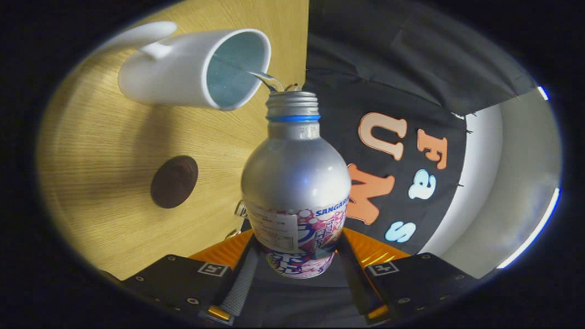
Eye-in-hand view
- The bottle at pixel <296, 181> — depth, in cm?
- Maybe 8.6 centimeters.
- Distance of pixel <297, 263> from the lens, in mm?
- Around 113 millimeters.
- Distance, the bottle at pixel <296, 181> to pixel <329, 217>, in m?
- 0.033 meters
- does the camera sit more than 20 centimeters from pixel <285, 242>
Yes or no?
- no
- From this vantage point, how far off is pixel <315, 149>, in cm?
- Its depth is about 9.3 centimeters.
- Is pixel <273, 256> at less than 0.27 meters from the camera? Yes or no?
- yes
